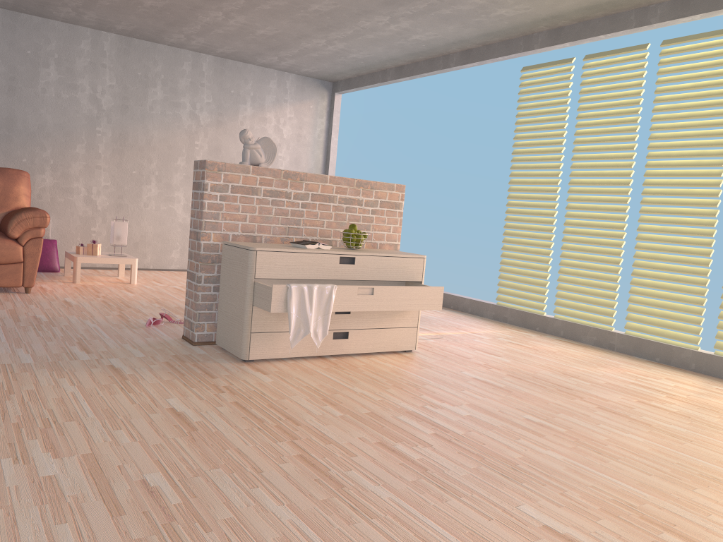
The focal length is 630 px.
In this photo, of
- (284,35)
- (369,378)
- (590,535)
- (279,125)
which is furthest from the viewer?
(279,125)

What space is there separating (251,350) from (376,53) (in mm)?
4135

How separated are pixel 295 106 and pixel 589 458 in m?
6.29

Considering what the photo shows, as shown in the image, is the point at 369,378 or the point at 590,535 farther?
the point at 369,378

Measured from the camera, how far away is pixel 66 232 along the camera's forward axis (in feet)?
21.3

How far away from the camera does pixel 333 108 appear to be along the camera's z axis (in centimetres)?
796

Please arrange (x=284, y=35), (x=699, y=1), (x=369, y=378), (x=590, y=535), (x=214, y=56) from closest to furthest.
(x=590, y=535), (x=369, y=378), (x=699, y=1), (x=284, y=35), (x=214, y=56)

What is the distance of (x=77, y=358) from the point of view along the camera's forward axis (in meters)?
3.10

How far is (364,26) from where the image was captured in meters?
5.49

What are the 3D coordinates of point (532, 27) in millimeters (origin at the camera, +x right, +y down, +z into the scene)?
(1397, -1992, 5128)

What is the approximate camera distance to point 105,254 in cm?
596

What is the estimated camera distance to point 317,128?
795 centimetres

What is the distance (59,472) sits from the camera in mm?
1838

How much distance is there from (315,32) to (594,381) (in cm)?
403

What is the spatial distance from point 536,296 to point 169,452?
3.84 m

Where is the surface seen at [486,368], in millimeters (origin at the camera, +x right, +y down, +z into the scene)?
(731, 569, 3672)

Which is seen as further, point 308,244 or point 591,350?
point 591,350

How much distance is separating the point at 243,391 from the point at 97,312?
6.54 ft

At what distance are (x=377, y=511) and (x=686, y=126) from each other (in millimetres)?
3628

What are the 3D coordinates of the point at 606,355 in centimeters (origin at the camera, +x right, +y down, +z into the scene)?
(172, 59, 440)

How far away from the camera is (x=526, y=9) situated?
15.5 ft

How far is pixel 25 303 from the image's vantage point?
14.4 feet

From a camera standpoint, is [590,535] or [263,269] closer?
[590,535]
